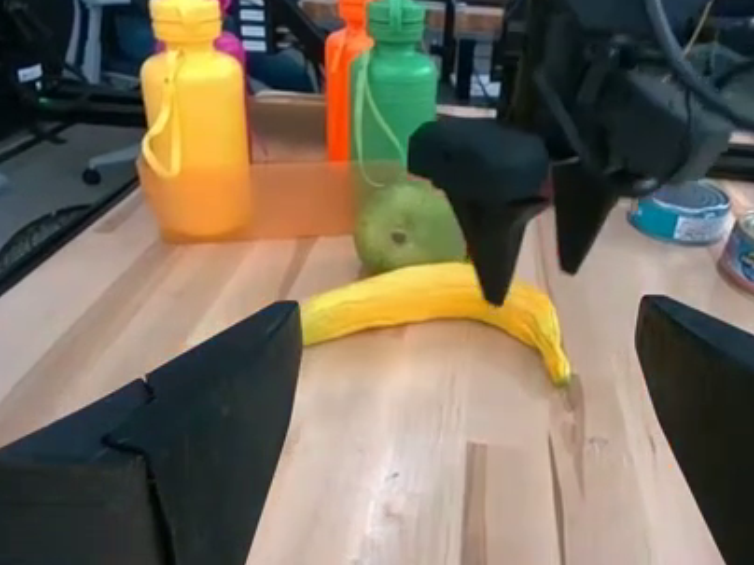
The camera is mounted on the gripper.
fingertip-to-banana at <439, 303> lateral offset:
0.3 cm left
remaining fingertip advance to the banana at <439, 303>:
25.8 cm
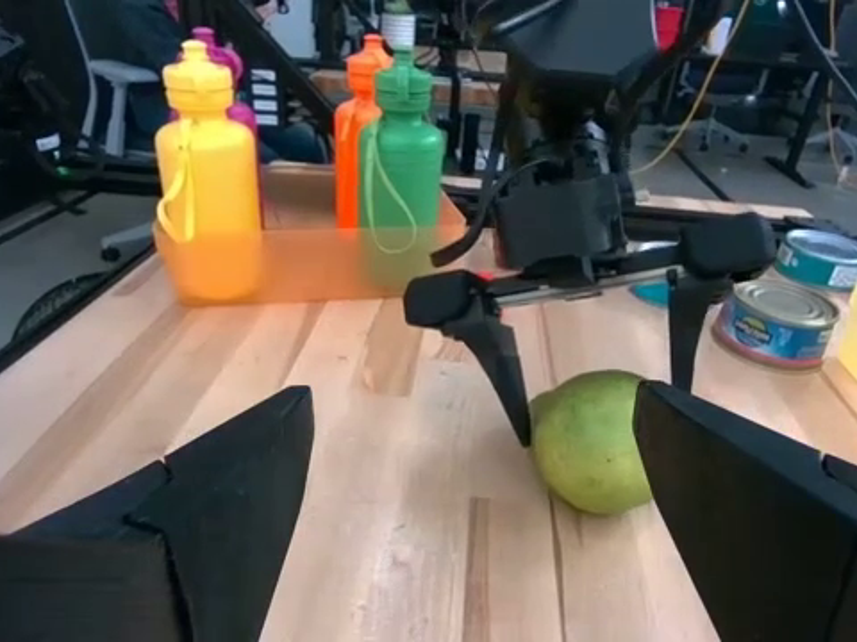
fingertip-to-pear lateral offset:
6.9 cm right
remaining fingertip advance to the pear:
14.9 cm
